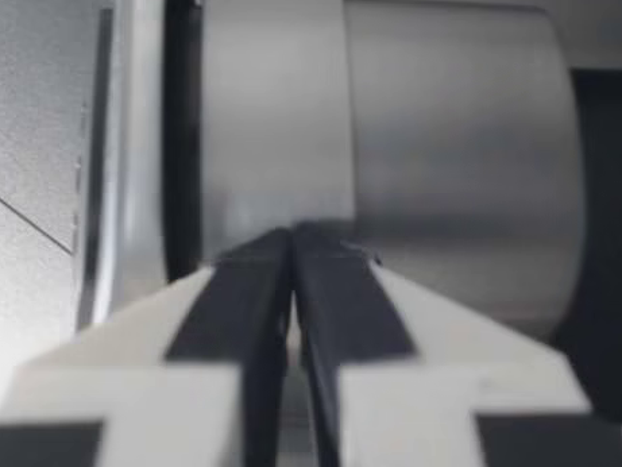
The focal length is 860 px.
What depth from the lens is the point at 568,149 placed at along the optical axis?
0.600 feet

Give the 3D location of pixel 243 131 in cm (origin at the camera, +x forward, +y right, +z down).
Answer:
(17.0, -1.3, -2.0)

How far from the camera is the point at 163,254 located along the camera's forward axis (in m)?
0.157

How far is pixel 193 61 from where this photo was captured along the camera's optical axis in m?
0.177

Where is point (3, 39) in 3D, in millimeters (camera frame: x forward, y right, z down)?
(400, -144, -91)

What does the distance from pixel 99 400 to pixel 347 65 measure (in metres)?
0.124

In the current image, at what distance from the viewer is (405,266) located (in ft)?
0.590

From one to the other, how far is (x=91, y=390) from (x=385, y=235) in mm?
117

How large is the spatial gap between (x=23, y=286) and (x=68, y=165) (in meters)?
0.083

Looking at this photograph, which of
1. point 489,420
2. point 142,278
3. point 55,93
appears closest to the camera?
point 489,420

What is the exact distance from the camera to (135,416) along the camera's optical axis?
62mm

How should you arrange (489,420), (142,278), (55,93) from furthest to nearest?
(55,93) → (142,278) → (489,420)

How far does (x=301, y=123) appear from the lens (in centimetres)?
17.2

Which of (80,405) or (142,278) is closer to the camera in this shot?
(80,405)

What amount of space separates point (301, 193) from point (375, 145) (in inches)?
0.76

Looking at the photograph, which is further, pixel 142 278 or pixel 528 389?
pixel 142 278

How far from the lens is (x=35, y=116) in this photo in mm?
419

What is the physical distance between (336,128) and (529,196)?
1.71 inches

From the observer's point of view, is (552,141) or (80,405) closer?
(80,405)

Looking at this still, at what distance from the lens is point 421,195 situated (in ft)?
0.580

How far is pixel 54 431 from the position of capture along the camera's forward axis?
0.060 metres

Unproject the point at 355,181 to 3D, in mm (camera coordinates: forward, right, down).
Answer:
(174, 9, -11)

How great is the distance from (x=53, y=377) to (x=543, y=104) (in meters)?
0.141
